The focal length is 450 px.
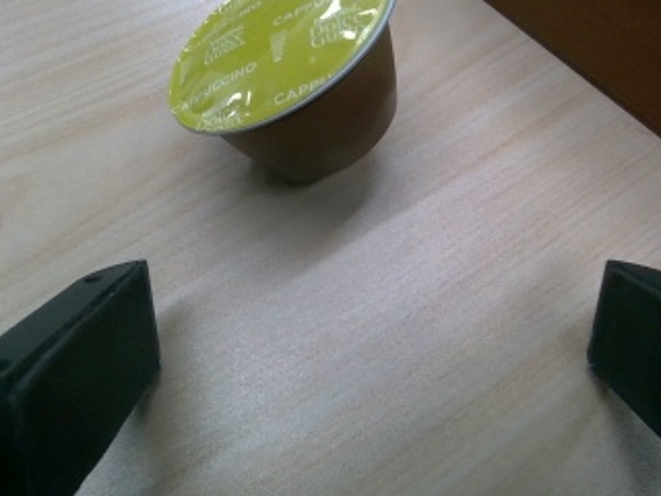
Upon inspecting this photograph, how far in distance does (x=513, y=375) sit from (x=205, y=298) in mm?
73

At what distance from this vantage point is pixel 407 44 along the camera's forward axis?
0.147m

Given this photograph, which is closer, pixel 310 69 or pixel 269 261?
pixel 310 69

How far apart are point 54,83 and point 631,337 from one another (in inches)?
6.45

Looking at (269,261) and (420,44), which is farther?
(420,44)

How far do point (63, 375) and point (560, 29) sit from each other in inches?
6.12

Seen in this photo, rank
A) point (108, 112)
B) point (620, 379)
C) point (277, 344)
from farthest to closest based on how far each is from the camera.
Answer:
point (108, 112) > point (277, 344) > point (620, 379)

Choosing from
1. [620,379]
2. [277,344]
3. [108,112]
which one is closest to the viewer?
[620,379]

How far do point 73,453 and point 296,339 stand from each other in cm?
5.0

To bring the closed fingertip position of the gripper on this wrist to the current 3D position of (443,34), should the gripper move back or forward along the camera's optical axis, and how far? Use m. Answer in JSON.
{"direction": "forward", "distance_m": 0.036}

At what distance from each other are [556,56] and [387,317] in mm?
105

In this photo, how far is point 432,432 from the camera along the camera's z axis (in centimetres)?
9.4

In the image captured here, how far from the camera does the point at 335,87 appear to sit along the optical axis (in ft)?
0.269

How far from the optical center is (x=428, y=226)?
116 millimetres

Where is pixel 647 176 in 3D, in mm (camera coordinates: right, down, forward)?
(87, -20, 123)

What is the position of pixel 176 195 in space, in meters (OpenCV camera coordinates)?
(-0.041, -0.014, 0.119)

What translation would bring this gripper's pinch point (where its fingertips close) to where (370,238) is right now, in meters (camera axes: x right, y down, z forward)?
(0.002, -0.010, 0.001)

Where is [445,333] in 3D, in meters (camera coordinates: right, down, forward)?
(0.026, 0.020, 0.104)

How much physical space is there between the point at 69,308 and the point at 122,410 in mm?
20

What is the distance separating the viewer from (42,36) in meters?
0.146

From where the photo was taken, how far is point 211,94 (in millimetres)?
93

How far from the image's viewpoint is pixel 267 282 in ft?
0.357

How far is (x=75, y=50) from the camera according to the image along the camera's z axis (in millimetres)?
143

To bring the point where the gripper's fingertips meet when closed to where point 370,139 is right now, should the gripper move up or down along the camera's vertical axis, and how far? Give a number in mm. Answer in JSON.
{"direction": "up", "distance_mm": 32}

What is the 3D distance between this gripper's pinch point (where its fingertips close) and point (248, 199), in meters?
0.037

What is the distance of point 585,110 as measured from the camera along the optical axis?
0.134 metres
